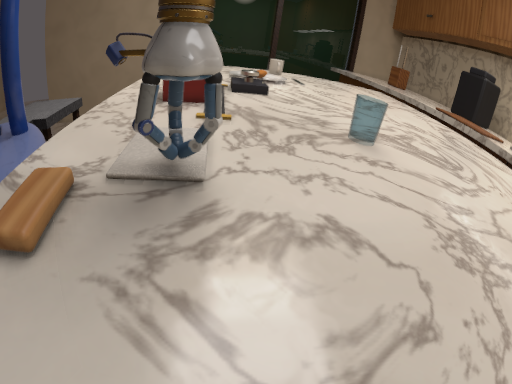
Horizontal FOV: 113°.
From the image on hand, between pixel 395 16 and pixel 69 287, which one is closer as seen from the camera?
pixel 69 287

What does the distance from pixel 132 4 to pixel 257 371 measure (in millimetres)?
3453

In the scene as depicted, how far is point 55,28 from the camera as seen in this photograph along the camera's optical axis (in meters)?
2.141

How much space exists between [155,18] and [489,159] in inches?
129.73

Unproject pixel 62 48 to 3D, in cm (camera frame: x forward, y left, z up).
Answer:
(231.9, 250.2, 185.5)

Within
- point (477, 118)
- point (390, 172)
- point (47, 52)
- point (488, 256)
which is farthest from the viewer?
point (47, 52)

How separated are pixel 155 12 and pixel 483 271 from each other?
11.117 ft

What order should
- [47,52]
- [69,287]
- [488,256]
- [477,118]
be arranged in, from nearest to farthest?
[69,287] → [488,256] → [477,118] → [47,52]

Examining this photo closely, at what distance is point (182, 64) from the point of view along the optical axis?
0.693ft

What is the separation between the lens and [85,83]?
8.713 feet

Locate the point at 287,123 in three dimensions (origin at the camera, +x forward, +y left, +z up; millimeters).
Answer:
(570, -71, 155)

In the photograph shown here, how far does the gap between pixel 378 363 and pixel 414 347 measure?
3.8 cm

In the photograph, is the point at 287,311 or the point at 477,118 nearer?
the point at 287,311

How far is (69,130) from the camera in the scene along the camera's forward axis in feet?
1.356

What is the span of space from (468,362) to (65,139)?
24.78 inches

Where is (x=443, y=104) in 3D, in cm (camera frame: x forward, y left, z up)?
(219.0, -204.0, 95.2)

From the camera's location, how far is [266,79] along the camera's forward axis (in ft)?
3.486

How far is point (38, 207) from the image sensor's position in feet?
0.624

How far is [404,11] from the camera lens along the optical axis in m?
2.314

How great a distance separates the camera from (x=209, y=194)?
0.294 m

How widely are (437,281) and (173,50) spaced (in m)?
0.347

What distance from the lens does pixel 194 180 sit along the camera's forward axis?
30.8cm

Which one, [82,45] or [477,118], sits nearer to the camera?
[477,118]
